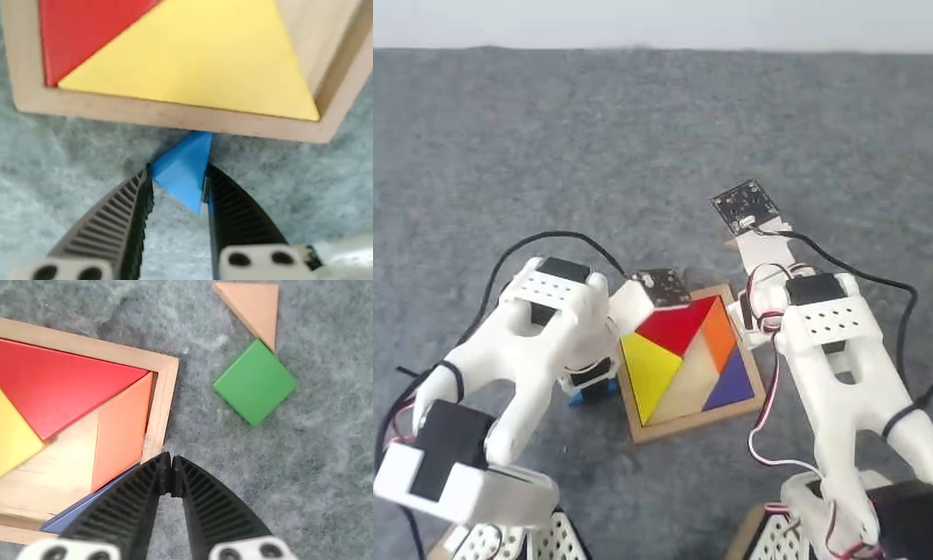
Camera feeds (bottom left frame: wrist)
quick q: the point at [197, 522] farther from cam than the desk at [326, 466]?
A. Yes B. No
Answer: B
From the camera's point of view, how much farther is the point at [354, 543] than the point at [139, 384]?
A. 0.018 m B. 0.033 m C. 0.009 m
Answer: B
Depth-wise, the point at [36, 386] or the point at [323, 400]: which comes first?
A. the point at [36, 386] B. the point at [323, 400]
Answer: A
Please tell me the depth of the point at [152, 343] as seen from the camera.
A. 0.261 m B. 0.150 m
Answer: B
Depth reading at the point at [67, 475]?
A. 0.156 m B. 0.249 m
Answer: A
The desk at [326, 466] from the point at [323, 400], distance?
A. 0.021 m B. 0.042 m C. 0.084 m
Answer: B
